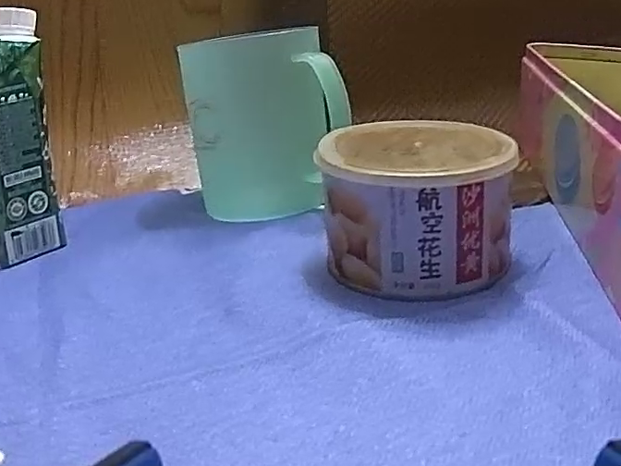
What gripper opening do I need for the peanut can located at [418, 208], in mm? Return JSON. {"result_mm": 75}
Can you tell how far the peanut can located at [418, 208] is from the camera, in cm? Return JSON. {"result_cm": 25.5}
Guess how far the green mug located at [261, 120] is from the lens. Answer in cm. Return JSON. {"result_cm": 33.4}
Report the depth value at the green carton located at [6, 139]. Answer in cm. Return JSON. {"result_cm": 29.6}
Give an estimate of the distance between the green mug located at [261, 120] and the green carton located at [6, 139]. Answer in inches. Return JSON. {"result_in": 5.1}
